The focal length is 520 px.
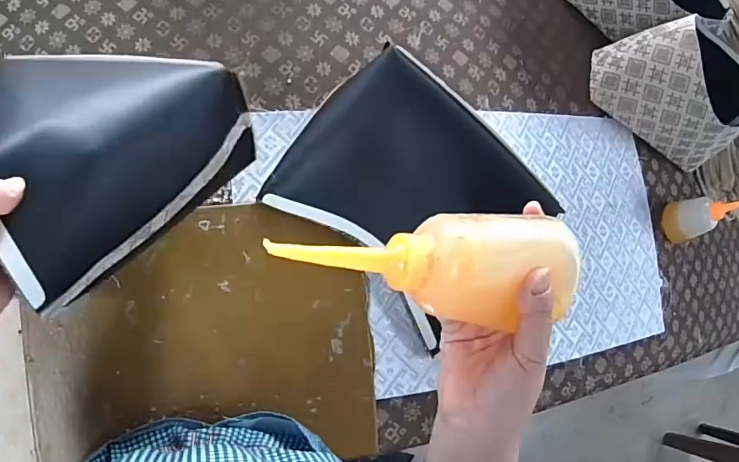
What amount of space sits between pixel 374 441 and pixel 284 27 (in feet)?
1.789

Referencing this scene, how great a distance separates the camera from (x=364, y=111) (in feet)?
1.913

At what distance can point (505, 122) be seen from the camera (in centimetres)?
73.8

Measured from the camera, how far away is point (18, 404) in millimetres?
458

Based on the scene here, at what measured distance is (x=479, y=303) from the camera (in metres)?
0.283

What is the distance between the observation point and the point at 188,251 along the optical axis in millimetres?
556

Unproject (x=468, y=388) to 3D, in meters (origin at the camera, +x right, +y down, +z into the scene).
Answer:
(0.067, 0.098, 0.316)

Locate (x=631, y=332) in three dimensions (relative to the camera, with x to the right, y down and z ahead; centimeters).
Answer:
(43.8, 15.8, 75.4)

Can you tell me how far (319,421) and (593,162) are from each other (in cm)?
57.8

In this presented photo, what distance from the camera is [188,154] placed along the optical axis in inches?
14.73

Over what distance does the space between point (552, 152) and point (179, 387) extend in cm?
61.8

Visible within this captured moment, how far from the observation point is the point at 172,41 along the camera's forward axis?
23.79 inches

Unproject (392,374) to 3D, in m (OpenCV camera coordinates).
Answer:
(0.033, 0.174, 0.617)

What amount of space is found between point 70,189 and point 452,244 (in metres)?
0.244

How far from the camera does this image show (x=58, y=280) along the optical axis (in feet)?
0.985

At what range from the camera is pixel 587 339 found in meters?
0.718
